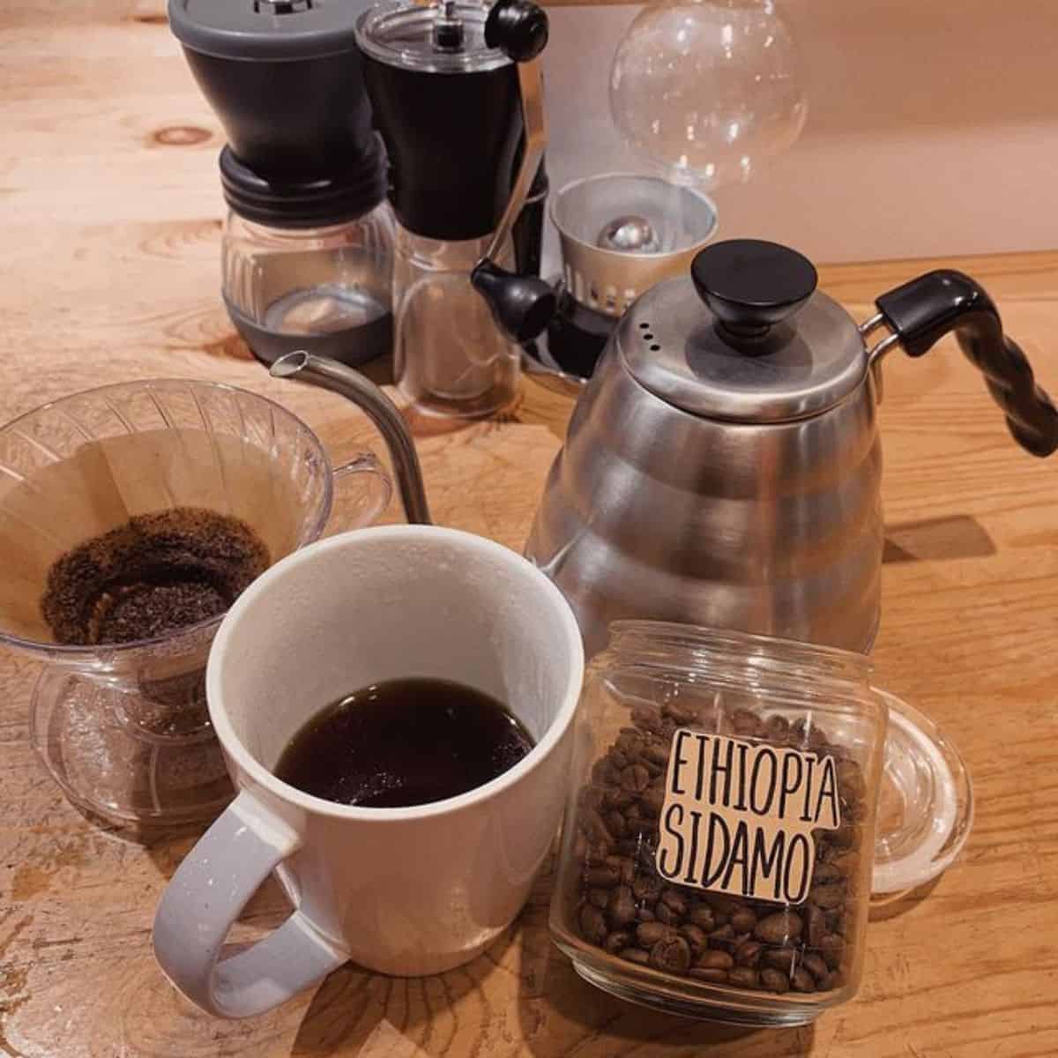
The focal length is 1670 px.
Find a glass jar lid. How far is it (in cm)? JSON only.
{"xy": [917, 803], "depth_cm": 53.9}
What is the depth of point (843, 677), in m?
0.497
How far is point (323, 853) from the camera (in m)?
0.430
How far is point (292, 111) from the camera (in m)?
0.638
